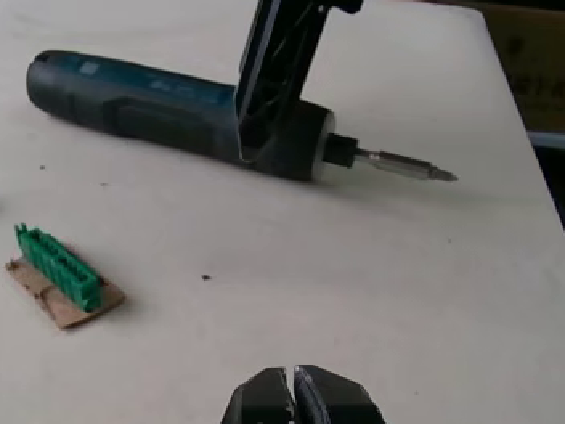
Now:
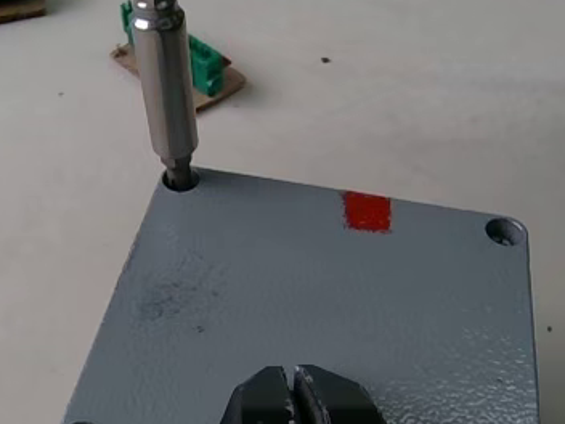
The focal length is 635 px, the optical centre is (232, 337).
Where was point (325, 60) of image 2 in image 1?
[205, 277]
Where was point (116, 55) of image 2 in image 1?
[9, 268]
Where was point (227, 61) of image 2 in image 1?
[103, 283]
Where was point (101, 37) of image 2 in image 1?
[1, 249]
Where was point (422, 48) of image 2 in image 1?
[299, 267]
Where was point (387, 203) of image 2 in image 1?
out of view
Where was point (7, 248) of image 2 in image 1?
out of view
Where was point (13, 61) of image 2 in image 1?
out of view
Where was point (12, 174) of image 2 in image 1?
out of view
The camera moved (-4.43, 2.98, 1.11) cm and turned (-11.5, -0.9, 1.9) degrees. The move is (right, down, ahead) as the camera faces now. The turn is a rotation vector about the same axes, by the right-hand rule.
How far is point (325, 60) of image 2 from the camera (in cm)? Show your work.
Same point in image 1: (205, 277)
Lens distortion: small
Without the rotation = (205, 277) rotated by (11.5, 0.9, -1.9) degrees = (210, 145)
Parallax in x = 210 - 325 = -115 px
Pixels from centre = 210 - 232 = -22 px
Depth = (focal length * move right - pixels from centre * move ahead) / parallax = (635 * (-4.43) - (-22) * 1.11) / (-115) = (-2813.05 - (-24.42)) / (-115) = -2788.63 / (-115) = 24.2 cm
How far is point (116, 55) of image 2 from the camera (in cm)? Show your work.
Same point in image 1: (9, 268)
Lens distortion: small
Without the rotation = (9, 268) rotated by (11.5, 0.9, -1.9) degrees = (7, 143)
Parallax in x = 7 - 116 = -109 px
Pixels from centre = 7 - 232 = -225 px
Depth = (focal length * move right - pixels from centre * move ahead) / parallax = (635 * (-4.43) - (-225) * 1.11) / (-109) = (-2813.05 - (-249.75)) / (-109) = -2563.3 / (-109) = 23.5 cm
